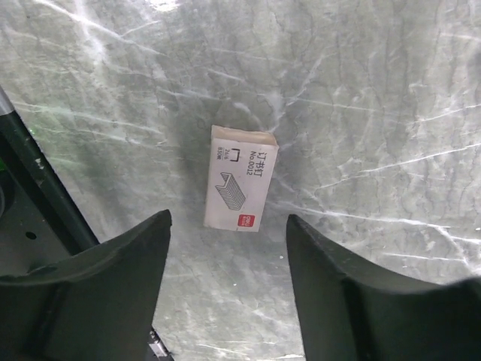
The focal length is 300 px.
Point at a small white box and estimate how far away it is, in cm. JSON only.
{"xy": [243, 156], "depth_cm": 13.2}
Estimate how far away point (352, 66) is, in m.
0.128
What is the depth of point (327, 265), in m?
0.080
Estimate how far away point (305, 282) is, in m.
0.102
